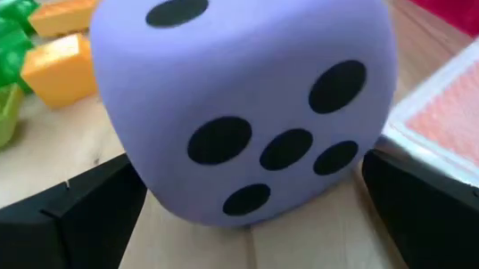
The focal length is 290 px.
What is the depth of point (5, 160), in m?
0.170
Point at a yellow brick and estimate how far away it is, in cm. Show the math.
Location: (57, 73)
Endpoints: (49, 43), (71, 103)
Size in the image = sqrt((71 - 49)^2 + (103 - 43)^2) = 64 px
True size ≈ 4.1 cm
Distance from the camera = focal length * true size / size in the image = 290 * 4.1 / 64 = 18.6 cm
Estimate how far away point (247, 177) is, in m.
0.082
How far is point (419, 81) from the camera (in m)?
0.146
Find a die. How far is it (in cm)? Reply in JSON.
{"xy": [245, 68], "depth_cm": 5.7}
